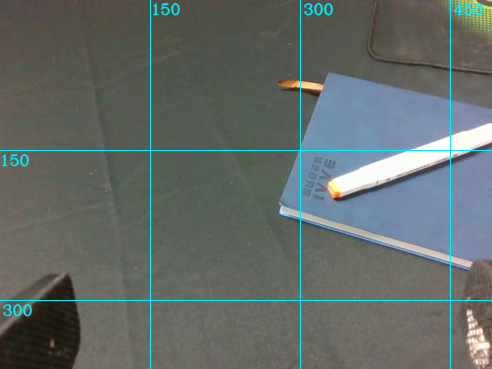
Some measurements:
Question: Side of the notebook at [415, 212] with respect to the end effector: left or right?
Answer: right

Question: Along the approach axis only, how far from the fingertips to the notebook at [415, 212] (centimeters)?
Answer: 23.3cm

